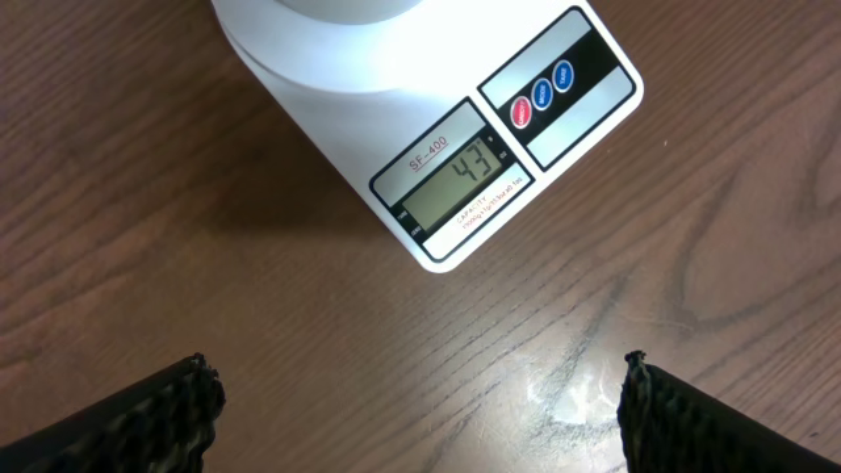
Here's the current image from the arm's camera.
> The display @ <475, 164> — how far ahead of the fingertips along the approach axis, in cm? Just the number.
14.0
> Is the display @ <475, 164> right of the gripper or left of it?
right
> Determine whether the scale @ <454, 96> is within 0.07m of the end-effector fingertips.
no
